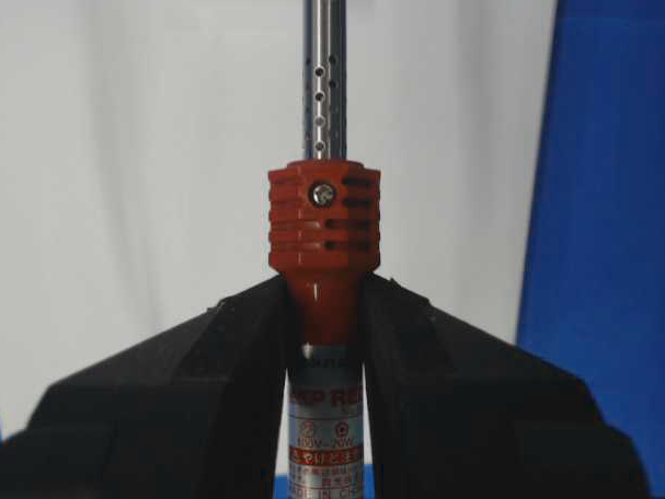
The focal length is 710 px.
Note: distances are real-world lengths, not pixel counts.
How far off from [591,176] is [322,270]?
0.200m

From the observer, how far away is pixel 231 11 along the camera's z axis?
0.249 metres

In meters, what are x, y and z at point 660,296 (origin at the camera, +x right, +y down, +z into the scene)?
(0.157, 0.022, 0.341)

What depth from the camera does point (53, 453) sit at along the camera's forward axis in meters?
0.070

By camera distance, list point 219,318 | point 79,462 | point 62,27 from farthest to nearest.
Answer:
point 62,27 → point 219,318 → point 79,462

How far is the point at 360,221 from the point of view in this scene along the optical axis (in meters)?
0.150

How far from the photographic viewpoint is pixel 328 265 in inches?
5.71

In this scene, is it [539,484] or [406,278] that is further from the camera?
[406,278]

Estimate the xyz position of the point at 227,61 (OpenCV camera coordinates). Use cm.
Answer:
(-3.8, -6.7, 25.6)

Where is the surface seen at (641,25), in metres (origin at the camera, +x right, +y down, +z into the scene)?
(0.124, -0.090, 0.288)

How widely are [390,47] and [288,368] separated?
155 millimetres

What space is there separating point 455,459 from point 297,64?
0.210 metres

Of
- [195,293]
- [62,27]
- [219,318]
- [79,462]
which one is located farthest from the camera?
[195,293]

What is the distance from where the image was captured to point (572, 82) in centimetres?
29.1

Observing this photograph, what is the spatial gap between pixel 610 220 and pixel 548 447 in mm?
267

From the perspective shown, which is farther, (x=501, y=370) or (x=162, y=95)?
(x=162, y=95)

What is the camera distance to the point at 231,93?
260mm

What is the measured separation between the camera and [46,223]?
0.864 feet

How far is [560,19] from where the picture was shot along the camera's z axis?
0.923 ft

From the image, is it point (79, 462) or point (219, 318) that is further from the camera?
point (219, 318)

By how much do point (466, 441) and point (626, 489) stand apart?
0.052 ft

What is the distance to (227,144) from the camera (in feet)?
0.873

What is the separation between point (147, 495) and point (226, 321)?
4.6 centimetres
